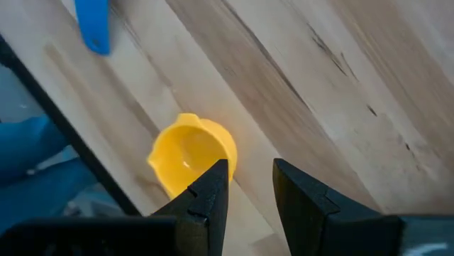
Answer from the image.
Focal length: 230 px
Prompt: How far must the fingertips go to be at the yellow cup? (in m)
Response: 0.126 meters

